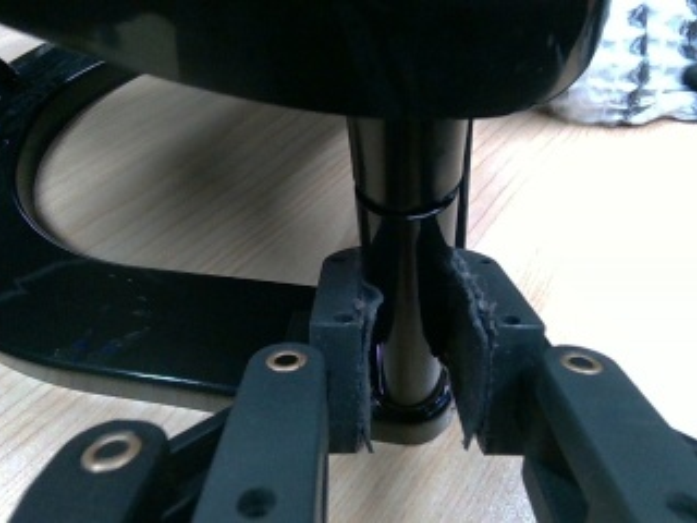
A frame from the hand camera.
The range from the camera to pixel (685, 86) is 21 cm.
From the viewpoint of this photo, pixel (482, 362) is 8 cm away.
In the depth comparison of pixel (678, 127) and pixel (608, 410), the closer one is pixel (608, 410).
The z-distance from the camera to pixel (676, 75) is 21 cm.
